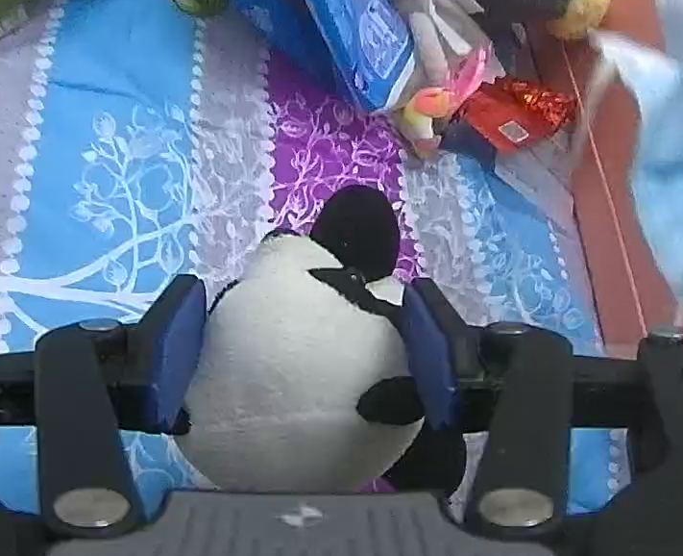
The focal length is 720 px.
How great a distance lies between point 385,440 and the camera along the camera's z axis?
129 mm

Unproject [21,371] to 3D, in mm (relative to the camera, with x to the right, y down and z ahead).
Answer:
(-43, 14, 92)

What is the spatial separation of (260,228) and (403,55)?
14.6 centimetres

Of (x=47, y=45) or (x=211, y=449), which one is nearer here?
(x=211, y=449)

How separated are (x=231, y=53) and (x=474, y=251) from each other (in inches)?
6.83

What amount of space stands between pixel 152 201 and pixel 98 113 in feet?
0.171

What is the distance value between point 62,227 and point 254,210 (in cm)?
9.5

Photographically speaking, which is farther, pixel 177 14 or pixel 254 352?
pixel 177 14

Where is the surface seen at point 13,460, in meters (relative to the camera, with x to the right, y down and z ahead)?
(-0.117, 0.072, 0.241)

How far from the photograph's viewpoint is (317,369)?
0.124 m

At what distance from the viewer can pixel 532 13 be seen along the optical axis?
450 millimetres

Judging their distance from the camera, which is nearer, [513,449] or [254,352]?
[513,449]

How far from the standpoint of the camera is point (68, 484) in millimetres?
66

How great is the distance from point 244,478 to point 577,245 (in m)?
0.374

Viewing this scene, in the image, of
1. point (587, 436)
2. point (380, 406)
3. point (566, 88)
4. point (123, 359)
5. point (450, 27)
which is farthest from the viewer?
point (566, 88)

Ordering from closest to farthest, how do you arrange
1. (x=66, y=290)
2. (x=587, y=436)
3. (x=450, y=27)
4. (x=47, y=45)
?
(x=66, y=290), (x=47, y=45), (x=587, y=436), (x=450, y=27)

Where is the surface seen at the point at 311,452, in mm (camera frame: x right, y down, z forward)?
(-5, 31, 125)

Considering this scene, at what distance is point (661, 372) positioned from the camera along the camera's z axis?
3.56 inches

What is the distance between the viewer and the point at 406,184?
1.312ft

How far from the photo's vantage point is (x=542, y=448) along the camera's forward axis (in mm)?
76

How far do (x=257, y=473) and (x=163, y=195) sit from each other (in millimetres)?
221

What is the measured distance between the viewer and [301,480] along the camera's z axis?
4.98 inches

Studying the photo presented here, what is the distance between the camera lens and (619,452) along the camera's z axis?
373 millimetres
